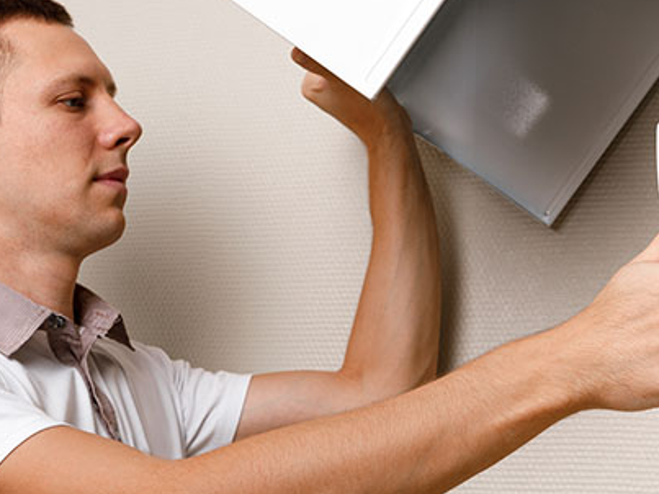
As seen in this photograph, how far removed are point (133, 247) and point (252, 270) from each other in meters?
0.19

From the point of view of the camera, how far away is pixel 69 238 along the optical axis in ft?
4.14

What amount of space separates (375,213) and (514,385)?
0.47 metres

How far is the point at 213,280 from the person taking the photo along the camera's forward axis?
5.02ft

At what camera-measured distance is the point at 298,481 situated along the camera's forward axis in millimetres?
915

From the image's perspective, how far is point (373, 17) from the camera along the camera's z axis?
0.99 meters

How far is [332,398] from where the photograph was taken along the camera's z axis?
1322 millimetres

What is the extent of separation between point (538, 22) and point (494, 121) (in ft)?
0.34

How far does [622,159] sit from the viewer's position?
128cm

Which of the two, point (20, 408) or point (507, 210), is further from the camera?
point (507, 210)

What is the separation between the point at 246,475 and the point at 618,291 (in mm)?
311

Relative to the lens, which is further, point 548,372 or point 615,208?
point 615,208

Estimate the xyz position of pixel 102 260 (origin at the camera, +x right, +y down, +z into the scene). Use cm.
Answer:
(-30, 2, 162)

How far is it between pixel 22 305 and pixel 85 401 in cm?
12

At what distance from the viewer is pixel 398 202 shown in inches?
52.1

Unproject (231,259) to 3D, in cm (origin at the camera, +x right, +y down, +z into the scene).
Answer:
(-12, 2, 152)

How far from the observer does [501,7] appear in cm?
110

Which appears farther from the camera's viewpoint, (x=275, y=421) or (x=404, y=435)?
(x=275, y=421)

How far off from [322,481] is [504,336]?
48 cm

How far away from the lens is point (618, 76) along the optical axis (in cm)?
122

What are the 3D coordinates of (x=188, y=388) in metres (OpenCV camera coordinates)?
(-0.16, 0.16, 1.38)
